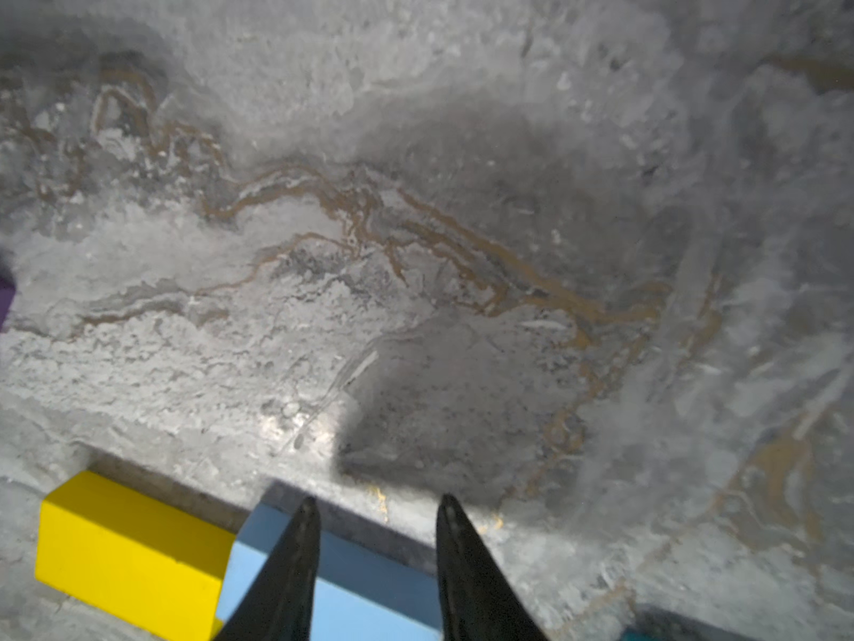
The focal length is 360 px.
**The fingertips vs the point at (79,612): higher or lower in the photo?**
higher

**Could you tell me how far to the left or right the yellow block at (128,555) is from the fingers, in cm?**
left: 7.5

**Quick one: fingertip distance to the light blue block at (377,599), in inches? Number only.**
0.9

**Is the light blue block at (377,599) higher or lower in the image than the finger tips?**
lower

